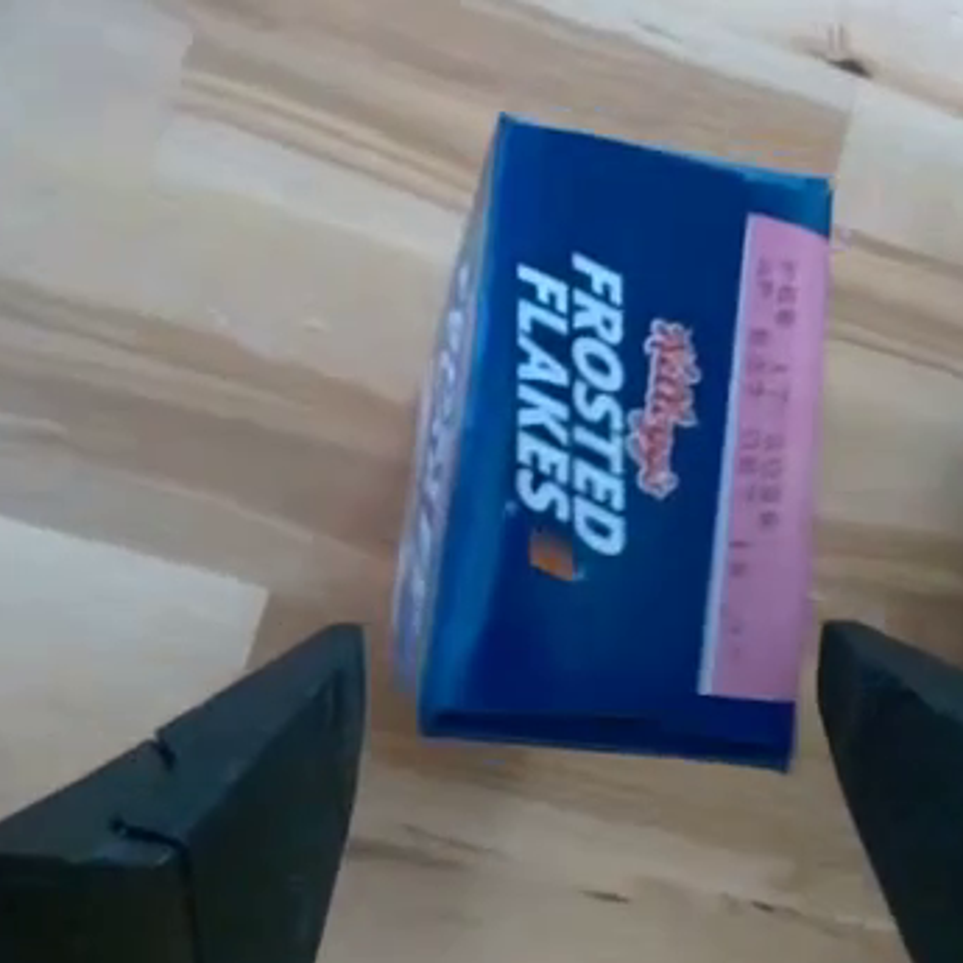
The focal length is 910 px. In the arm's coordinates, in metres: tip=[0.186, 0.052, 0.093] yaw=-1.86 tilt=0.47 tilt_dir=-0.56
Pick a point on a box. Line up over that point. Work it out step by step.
Box: at (632, 434)
Spot straight below the gripper: (611, 654)
Error right in the image ≈ 0.000 m
Error up in the image ≈ 0.025 m
Image right, in the arm's axes = (cos(yaw), sin(yaw)) = (cos(-1.86), sin(-1.86)) = (-0.285, -0.958)
Image up, in the arm's axes = (-sin(yaw), cos(yaw)) = (0.958, -0.285)
Move = error right × image right + error up × image up = 0.000 × (-0.285, -0.958) + 0.025 × (0.958, -0.285) = (0.024, -0.007) m
New position = tip + move = (0.186, 0.052) + (0.024, -0.007) = (0.210, 0.045) m
Length of the move = √(0.024² + (-0.007)²) = 0.025 m
Already lined up (within 0.02 m)? 0.025 ≥ 0.02, so no
